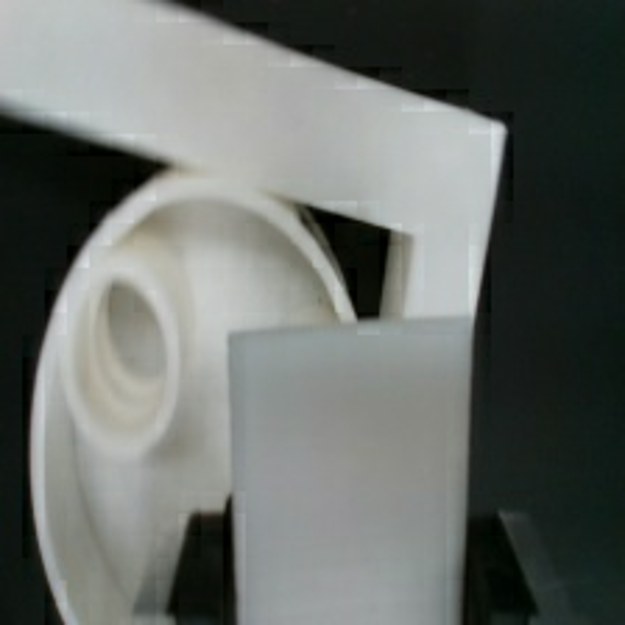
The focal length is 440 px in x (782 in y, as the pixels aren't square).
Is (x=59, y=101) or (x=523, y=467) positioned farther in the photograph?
(x=523, y=467)

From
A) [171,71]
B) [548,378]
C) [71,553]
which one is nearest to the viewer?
[171,71]

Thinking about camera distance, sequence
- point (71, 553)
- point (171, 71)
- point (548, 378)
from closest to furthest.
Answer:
point (171, 71) → point (71, 553) → point (548, 378)

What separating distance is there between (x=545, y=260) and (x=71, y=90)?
14.8cm

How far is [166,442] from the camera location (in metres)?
0.154

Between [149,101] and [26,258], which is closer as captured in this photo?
[149,101]

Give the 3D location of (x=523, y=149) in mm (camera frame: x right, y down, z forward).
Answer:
(68, -29, 145)

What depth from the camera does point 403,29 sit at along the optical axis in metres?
0.138

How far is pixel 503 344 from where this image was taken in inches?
6.18

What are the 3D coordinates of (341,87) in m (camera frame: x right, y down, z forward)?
(0.006, -0.032, 0.113)

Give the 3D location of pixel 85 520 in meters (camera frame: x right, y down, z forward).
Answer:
(-0.078, 0.040, 0.149)

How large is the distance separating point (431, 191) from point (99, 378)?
0.338ft

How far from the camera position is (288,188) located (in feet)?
0.385

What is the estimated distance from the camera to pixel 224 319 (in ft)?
0.479

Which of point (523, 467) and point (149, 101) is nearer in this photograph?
point (149, 101)

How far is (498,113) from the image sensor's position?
14.3 cm

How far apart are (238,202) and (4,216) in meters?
0.085

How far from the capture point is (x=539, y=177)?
147 mm

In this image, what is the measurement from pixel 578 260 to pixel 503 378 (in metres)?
0.034

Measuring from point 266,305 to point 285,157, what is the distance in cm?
3.7

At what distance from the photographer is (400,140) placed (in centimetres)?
11.6

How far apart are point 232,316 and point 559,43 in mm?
115

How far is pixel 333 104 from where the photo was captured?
0.373ft
